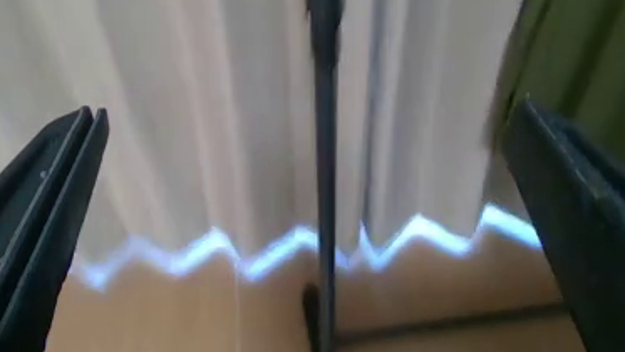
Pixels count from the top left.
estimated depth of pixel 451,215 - 101.4 centimetres
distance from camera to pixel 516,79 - 72.6 centimetres
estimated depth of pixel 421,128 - 85.9 centimetres
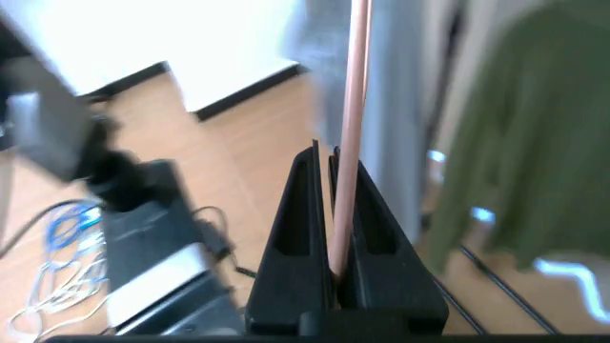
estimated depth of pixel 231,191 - 150.6 centimetres
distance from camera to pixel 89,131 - 39.0 centimetres
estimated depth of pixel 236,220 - 139.9 centimetres
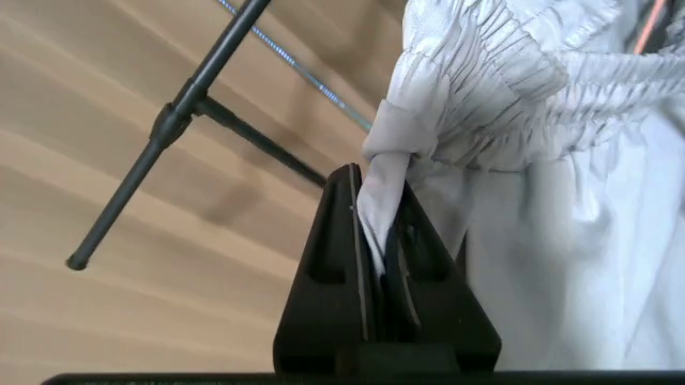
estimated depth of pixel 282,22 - 58.2 centimetres
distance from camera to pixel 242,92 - 62.5 centimetres
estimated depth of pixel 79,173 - 60.2 centimetres
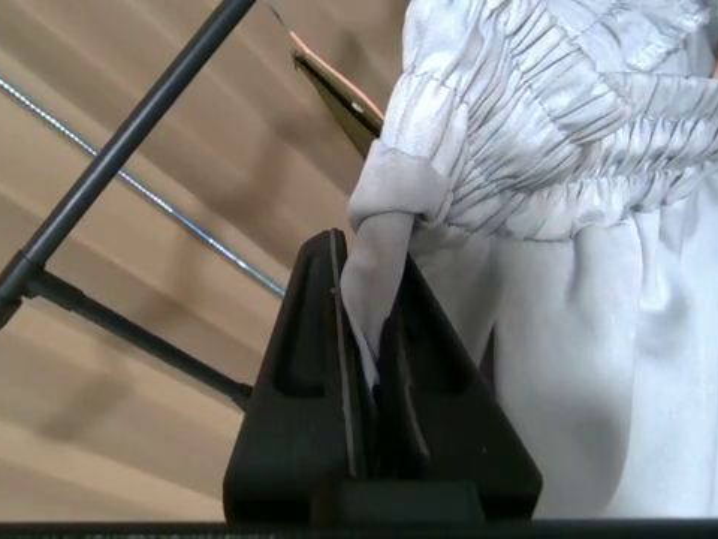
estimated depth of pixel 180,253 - 67.2 centimetres
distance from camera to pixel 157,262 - 66.2 centimetres
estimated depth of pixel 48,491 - 70.5 centimetres
